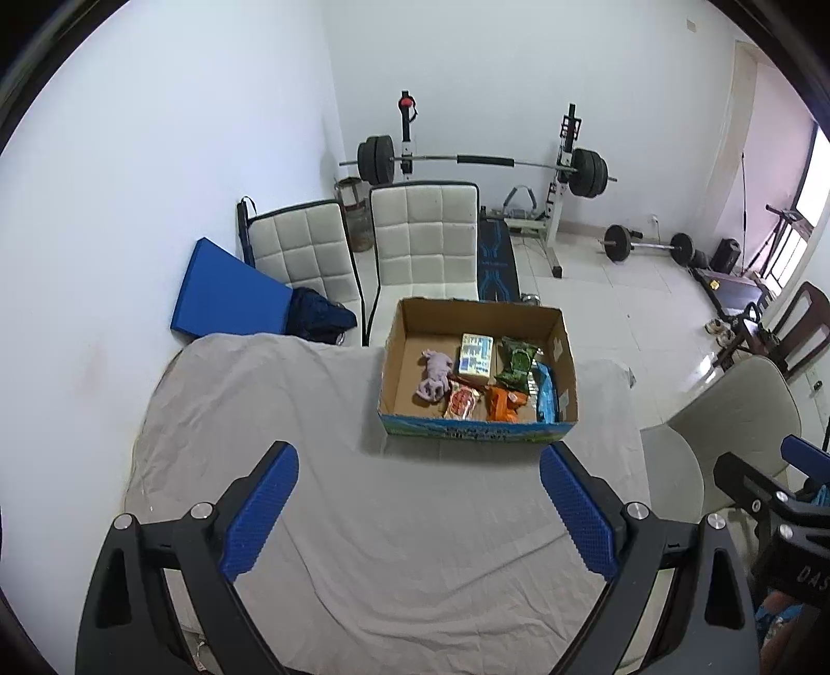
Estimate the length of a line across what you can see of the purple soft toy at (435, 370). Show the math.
True size ≈ 9.6 cm
Edge pixels: (431, 402), (438, 352)
Size in the image = √((438 − 431)² + (402 − 352)²) = 50 px
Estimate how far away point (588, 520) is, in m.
0.074
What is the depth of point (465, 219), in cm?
103.6
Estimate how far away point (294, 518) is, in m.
0.448
